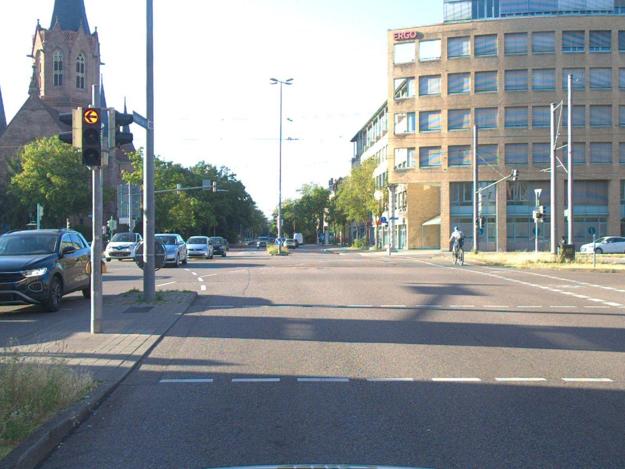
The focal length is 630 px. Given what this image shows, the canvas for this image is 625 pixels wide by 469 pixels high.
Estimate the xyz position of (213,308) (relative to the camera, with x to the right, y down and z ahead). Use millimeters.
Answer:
(-1927, 1374, 12296)

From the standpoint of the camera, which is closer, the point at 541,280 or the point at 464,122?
the point at 541,280

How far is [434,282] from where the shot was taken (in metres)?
18.1

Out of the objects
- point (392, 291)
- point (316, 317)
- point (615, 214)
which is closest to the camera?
point (316, 317)

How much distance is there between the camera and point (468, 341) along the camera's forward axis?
8.89 meters

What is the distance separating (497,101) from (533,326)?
5739 centimetres

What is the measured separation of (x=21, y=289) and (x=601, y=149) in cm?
6259

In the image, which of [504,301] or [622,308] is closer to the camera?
[622,308]

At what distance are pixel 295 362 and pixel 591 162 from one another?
6288cm

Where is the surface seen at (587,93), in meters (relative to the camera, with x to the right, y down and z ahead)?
(27.19, -13.33, 63.13)

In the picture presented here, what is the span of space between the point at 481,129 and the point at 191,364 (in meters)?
60.9

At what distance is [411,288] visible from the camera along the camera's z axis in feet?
53.8

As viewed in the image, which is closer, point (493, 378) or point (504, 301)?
point (493, 378)

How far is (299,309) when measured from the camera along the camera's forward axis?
39.8 ft

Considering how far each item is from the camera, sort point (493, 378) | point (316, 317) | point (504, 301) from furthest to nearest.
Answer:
point (504, 301) > point (316, 317) > point (493, 378)

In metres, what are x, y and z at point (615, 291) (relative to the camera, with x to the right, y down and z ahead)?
(7.55, 1.36, 15.98)

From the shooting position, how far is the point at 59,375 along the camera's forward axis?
5.13 meters

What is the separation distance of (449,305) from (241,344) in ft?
19.3

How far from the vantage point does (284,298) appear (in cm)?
1412

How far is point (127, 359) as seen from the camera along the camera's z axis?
7378mm

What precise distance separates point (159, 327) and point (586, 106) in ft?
205

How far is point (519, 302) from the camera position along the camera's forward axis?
13.4m

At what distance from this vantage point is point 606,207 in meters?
63.9
